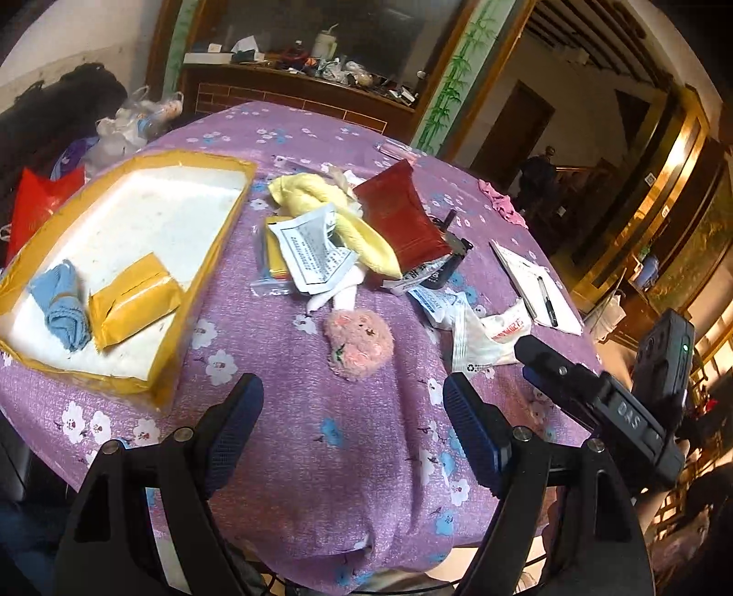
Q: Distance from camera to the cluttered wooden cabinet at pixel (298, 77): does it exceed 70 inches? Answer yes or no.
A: No
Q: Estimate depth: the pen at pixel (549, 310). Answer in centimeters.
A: It's about 39.3 centimeters away.
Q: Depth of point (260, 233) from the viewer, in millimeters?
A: It's roughly 281 millimeters from the lens.
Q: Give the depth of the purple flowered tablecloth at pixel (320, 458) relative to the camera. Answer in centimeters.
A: It's roughly 15.5 centimeters from the lens.
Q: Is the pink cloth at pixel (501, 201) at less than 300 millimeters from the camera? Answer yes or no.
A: No
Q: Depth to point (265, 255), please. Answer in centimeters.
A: That's 26.2 centimeters.
